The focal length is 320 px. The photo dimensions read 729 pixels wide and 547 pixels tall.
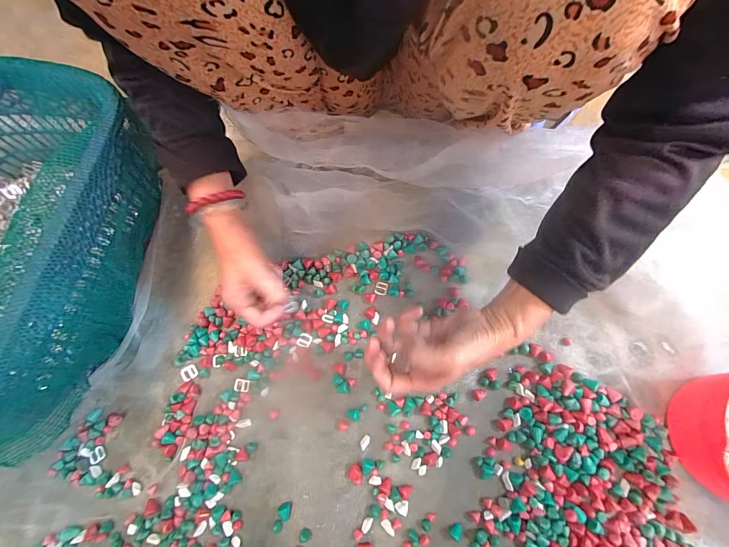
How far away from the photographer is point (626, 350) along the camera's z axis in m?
0.401

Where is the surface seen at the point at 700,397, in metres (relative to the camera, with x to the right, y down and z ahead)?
(0.352, 0.130, 0.336)

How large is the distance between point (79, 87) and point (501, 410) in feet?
2.128

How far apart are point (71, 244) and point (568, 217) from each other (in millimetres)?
488

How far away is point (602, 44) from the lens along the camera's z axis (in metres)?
0.136

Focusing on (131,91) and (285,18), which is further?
(131,91)

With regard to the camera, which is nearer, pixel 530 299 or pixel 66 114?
pixel 530 299

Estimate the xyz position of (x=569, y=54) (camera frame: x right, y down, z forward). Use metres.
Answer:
(0.092, -0.098, 0.143)

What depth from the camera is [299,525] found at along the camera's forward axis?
35.5 cm

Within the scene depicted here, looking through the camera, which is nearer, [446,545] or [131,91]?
[131,91]

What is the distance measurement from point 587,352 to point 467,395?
161 millimetres

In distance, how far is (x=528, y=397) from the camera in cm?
39.1

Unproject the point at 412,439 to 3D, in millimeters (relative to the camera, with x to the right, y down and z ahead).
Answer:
(57, 199, 385)

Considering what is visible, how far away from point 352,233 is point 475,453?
31.2 centimetres

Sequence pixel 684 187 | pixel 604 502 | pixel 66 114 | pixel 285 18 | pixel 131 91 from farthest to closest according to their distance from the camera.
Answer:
pixel 66 114 > pixel 604 502 > pixel 131 91 > pixel 684 187 > pixel 285 18

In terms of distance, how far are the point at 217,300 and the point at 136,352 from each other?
0.119m

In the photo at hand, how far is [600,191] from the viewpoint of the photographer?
249 mm

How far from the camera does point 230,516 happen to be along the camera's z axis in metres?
0.361

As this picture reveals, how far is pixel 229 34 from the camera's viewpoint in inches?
7.38

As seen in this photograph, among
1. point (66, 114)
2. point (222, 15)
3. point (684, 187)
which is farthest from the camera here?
point (66, 114)

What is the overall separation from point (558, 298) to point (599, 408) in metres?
0.207

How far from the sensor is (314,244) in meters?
0.427

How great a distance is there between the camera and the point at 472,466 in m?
0.377
